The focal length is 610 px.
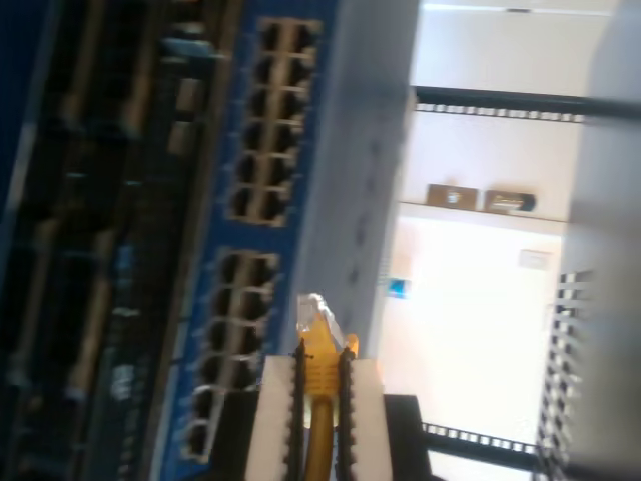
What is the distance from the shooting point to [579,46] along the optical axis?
12.180ft

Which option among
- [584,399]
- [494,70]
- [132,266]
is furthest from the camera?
[494,70]

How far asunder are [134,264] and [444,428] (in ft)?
2.816

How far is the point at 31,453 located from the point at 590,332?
13.85 inches

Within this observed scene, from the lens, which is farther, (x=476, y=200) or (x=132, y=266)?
(x=476, y=200)

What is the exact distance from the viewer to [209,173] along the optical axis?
0.850ft

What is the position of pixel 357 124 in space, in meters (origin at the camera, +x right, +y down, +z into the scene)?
(0.015, -0.058, 0.313)

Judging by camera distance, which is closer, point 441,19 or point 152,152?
point 152,152

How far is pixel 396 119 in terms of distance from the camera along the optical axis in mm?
423

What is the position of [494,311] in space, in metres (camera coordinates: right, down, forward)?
(1.157, 0.507, 4.260)

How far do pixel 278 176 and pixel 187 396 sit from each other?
0.099 meters

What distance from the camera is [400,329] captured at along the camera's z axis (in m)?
4.344

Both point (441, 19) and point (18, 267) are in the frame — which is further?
point (441, 19)

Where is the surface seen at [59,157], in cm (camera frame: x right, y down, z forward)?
(-11.7, -3.5, 26.7)

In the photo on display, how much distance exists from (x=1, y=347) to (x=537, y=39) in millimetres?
3994

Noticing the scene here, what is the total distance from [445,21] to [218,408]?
4.031 meters

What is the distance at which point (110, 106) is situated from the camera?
262 millimetres

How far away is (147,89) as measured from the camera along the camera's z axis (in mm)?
261

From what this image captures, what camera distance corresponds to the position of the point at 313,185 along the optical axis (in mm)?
257

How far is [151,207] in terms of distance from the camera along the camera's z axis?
258mm

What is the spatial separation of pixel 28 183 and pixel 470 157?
184.32 inches

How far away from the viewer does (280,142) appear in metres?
0.257

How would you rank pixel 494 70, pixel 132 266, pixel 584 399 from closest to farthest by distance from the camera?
pixel 132 266 < pixel 584 399 < pixel 494 70
